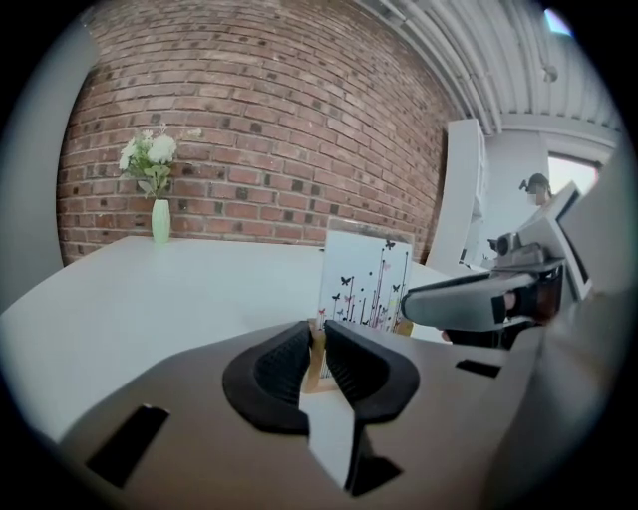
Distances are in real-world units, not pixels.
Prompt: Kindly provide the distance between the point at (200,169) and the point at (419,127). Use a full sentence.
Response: The distance of the point at (200,169) from the point at (419,127) is about 124.3 centimeters.

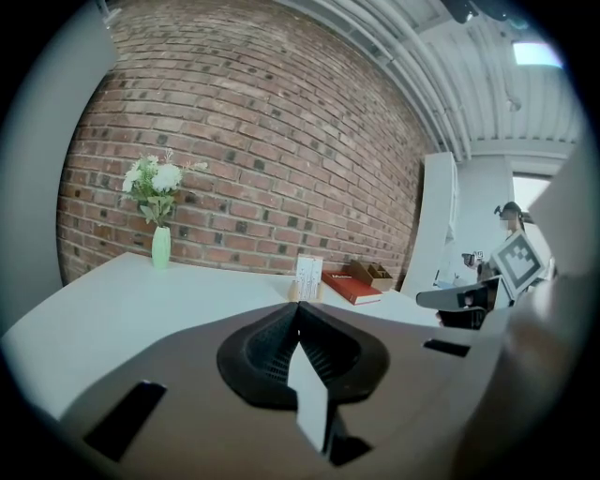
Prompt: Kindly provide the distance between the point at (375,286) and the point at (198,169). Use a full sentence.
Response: The distance of the point at (375,286) from the point at (198,169) is about 84.0 centimeters.

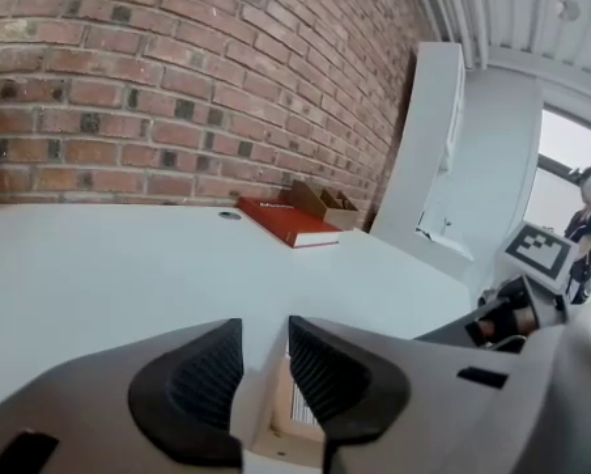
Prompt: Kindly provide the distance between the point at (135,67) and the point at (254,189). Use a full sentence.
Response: The distance of the point at (135,67) from the point at (254,189) is about 42.7 centimeters.

